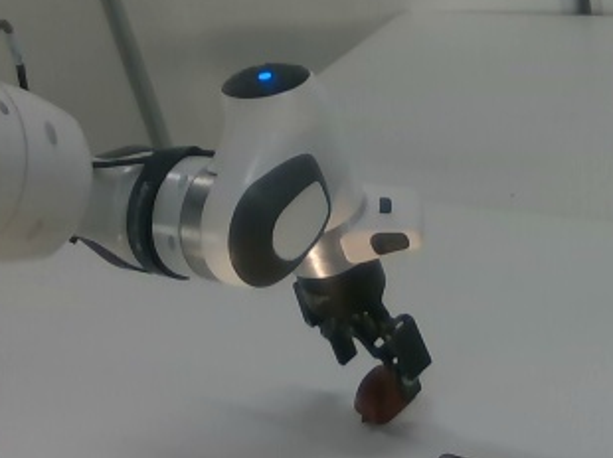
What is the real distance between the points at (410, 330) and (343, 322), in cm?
7.8
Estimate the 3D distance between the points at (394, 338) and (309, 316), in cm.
13.6
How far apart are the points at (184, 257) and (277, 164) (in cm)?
9.9
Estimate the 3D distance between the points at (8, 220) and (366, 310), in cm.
42.5
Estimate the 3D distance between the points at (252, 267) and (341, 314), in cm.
17.3
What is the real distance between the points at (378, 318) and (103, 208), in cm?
27.1
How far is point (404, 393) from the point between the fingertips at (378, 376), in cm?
5.2
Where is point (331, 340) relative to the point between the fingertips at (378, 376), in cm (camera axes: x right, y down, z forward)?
-4.6, -3.4, -0.1
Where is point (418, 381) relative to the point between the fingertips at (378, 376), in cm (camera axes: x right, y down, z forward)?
4.0, 0.2, -4.5
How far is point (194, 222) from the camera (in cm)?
89.0
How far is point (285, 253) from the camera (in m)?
0.909
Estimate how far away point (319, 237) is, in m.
0.991
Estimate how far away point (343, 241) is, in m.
1.000
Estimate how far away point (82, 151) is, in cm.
71.7
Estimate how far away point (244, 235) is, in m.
0.883
